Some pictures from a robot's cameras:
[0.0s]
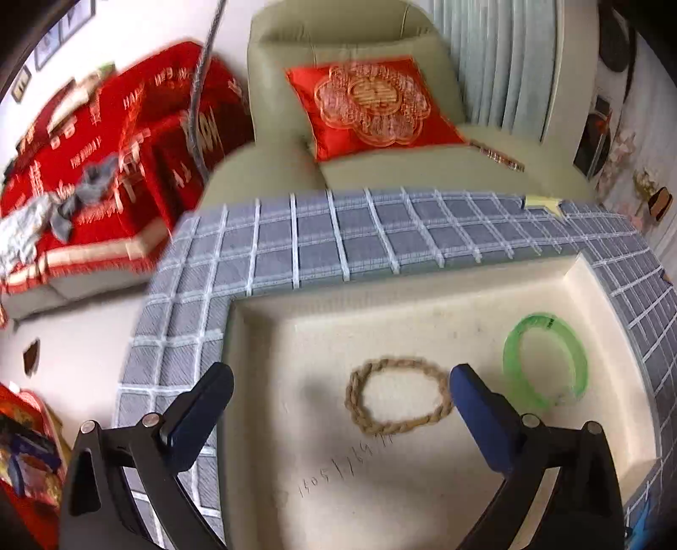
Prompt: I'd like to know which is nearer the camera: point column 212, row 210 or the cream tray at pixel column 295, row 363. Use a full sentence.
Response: Between point column 212, row 210 and the cream tray at pixel column 295, row 363, the one more in the foreground is the cream tray at pixel column 295, row 363.

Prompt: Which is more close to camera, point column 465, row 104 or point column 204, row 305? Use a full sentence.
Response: Of point column 465, row 104 and point column 204, row 305, the lower depth value goes to point column 204, row 305.

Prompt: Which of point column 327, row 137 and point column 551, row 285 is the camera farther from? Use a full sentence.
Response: Of point column 327, row 137 and point column 551, row 285, the one farther from the camera is point column 327, row 137.

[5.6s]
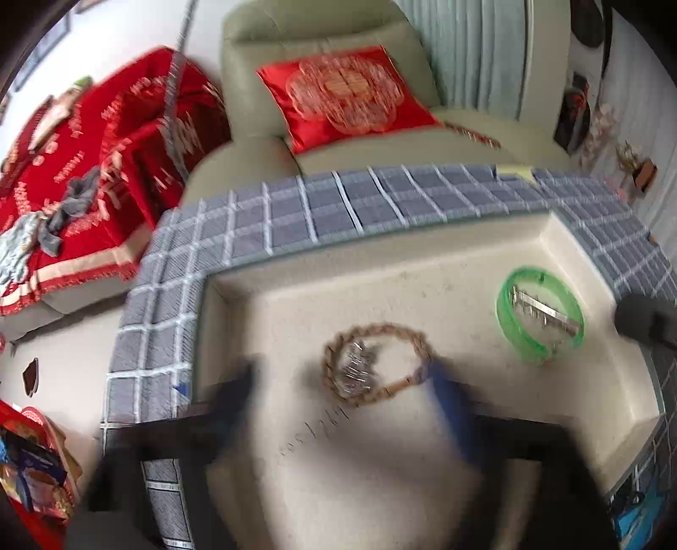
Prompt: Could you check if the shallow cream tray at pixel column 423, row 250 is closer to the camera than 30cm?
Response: yes

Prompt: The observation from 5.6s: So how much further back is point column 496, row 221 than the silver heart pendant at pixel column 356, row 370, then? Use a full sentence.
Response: Relative to the silver heart pendant at pixel column 356, row 370, point column 496, row 221 is further back by 3.1cm.

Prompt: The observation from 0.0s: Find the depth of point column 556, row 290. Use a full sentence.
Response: Seen from the camera, point column 556, row 290 lies at a depth of 17.5cm.

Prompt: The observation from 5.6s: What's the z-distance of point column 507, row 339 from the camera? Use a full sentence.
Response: From where the picture was taken, point column 507, row 339 is about 14.1cm away.

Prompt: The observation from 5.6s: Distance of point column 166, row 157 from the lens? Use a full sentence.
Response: From the lens, point column 166, row 157 is about 50.6cm away.

